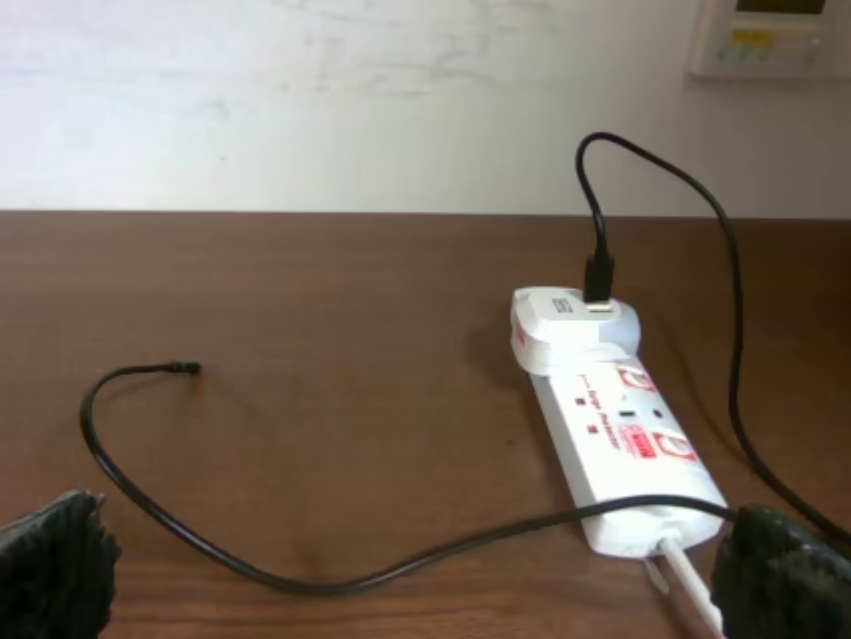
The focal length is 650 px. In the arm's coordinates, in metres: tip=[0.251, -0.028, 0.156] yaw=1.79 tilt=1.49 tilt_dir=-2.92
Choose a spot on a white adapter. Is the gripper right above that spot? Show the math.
White adapter: pixel (623, 447)
Spot straight below the gripper: below the picture
Error right in the picture: about 0.104 m
Error up in the picture: about 0.177 m
Picture right, in the arm's axes = (cos(yaw), sin(yaw)) = (cos(1.79), sin(1.79)) = (-0.217, 0.976)
Picture up, in the arm's axes = (-sin(yaw), cos(yaw)) = (-0.976, -0.217)
Move = error right * picture right + error up * picture up = 0.104 * (-0.217, 0.976) + 0.177 * (-0.976, -0.217) = (-0.195, 0.063) m
Target = tip + move = (0.251, -0.028) + (-0.195, 0.063) = (0.056, 0.035) m
Length of the move = sqrt((-0.195)^2 + 0.063^2) = 0.205 m
Lined up (within 0.02 m)? 0.205 >= 0.02, so no
